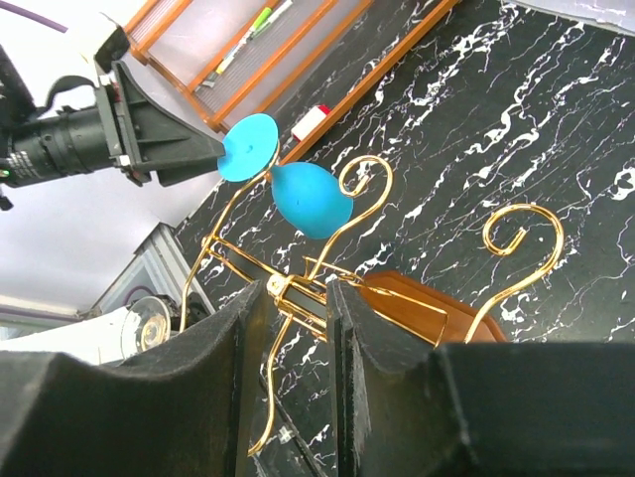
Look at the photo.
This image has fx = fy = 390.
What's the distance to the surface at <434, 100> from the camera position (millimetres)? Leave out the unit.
624
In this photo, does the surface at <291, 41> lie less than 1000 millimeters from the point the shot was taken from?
Yes
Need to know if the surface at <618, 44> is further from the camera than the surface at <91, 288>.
No
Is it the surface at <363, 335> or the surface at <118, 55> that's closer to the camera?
surface at <363, 335>
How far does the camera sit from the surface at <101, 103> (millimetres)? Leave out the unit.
348
